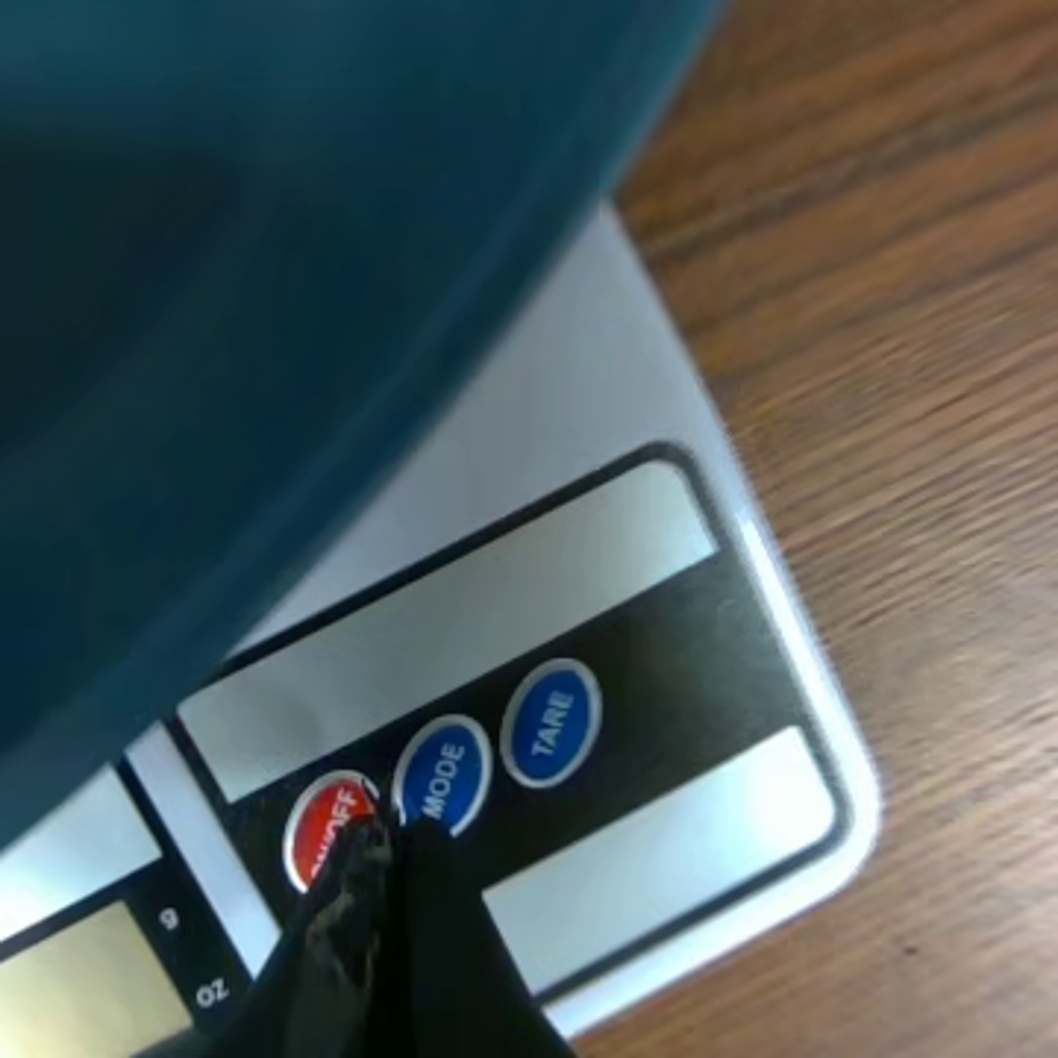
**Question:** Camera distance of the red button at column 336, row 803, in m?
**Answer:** approximately 0.111 m

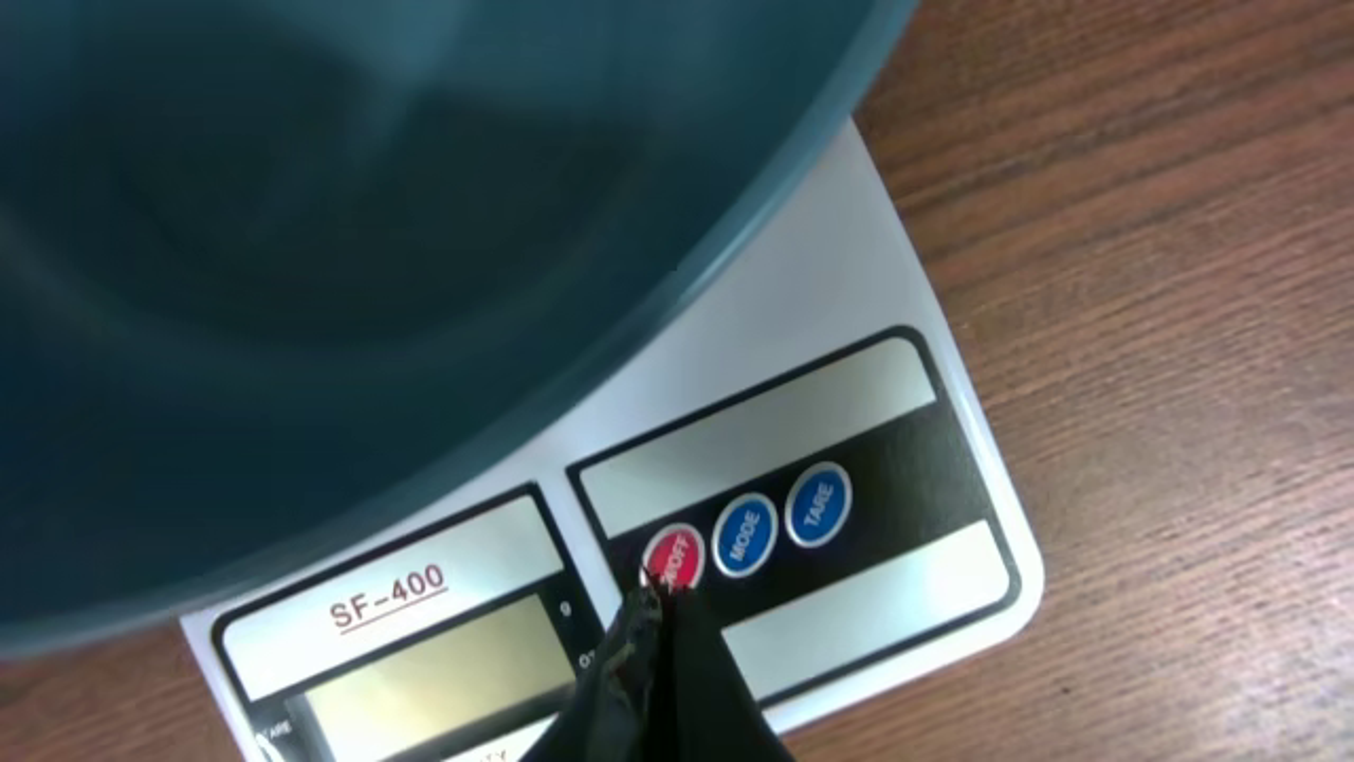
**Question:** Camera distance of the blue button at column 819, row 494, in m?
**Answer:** approximately 0.124 m

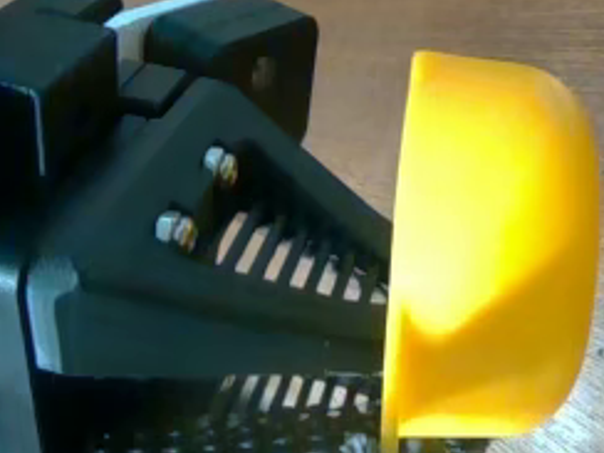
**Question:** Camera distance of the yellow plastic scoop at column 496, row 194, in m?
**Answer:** approximately 0.095 m

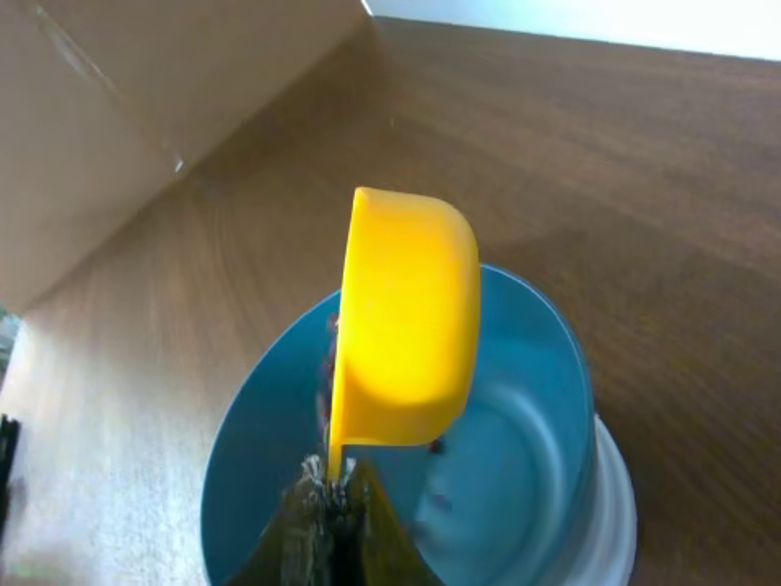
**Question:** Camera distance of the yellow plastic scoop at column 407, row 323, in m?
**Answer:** approximately 0.098 m

